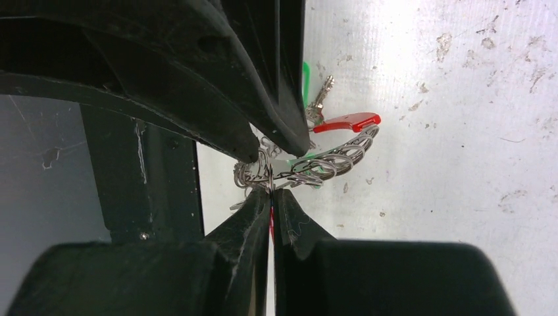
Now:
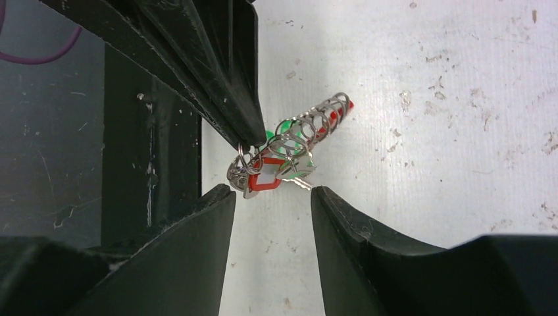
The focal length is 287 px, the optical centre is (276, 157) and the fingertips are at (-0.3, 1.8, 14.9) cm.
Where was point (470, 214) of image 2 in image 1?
[485, 183]
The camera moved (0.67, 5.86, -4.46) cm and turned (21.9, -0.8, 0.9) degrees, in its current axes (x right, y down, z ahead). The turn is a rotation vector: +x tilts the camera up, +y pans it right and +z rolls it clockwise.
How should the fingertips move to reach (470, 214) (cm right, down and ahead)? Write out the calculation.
Same point in image 1: (485, 183)
Lens distortion: small
Corrected for the turn = (485, 183) rotated by (-21.9, 0.8, -0.9) degrees = (518, 301)
Parallax in y = 301 - 214 = 87 px
Pixels from centre = 301 - 157 = 144 px
Depth = (focal length · move down - pixels from centre · move ahead) / parallax = (287 · 5.86 - 144 · (-4.46)) / 87 = (1681.82 - (-642.24)) / 87 = 2324.06 / 87 = 26.7 cm
Right of the camera ≈ 18.3 cm
Down from the camera ≈ 5.4 cm
Offset = (right, down, depth) - fingertips = (18.3, 5.4, 26.7) - (-0.3, 1.8, 14.9) = (18.6, 3.6, 11.8) cm
Is that point where the fingertips would close? no
